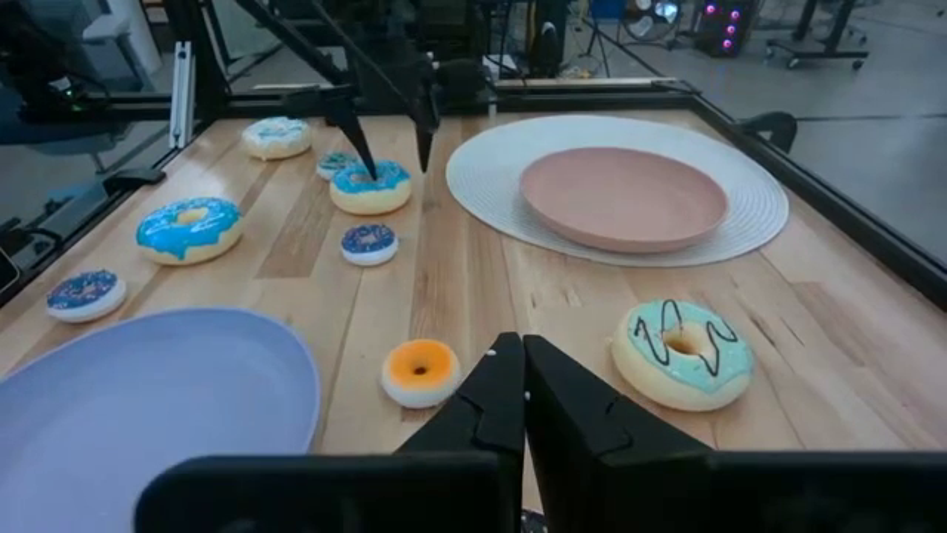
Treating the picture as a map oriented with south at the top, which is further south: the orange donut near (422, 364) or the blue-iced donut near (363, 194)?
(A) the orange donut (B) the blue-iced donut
(B)
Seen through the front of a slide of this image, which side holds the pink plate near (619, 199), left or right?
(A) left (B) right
(B)
